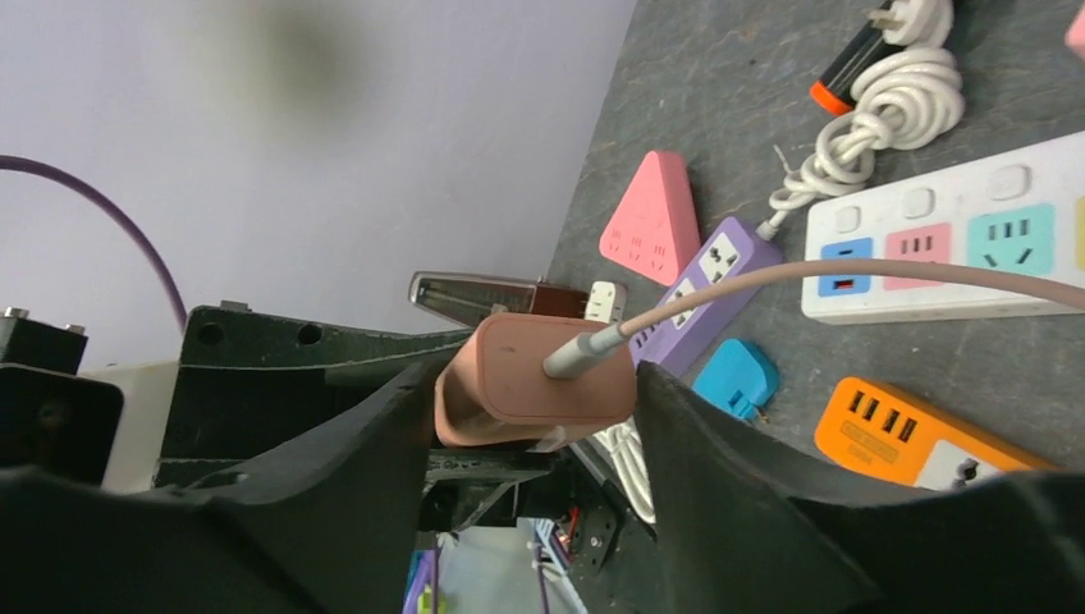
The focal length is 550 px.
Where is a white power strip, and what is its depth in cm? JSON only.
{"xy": [988, 214], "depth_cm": 27.1}
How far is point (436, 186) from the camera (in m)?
0.77
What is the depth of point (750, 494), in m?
0.07
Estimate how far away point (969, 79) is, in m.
0.32
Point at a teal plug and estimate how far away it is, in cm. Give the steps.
Position in the image: (736, 384)
Endpoints: (711, 358), (767, 400)
Apparent span = √((767 − 711)² + (400 − 358)²) = 70 px
True span ≈ 5.5 cm
Distance = focal length × true span / apparent span = 550 × 5.5 / 70 = 43.2 cm
